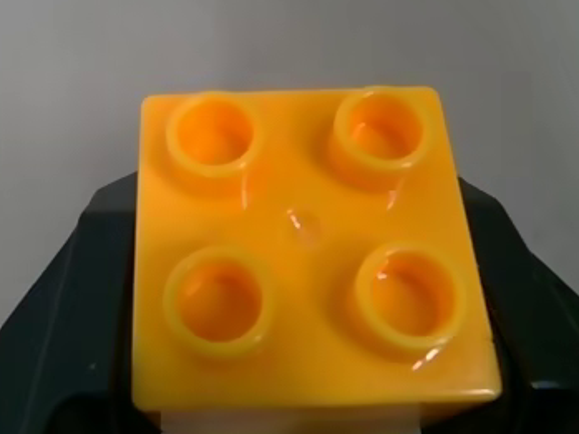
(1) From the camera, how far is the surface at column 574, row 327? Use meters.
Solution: Its depth is about 0.067 m.
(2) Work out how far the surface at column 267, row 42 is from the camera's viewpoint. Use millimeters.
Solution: I'd say 118 mm.
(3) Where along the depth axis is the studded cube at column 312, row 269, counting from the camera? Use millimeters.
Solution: Roughly 67 mm.
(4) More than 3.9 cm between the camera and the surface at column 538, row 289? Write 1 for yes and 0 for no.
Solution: 1
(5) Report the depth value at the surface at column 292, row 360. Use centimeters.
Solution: 6.3 cm.
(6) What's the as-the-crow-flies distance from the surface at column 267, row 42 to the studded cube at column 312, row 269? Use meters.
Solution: roughly 0.063 m
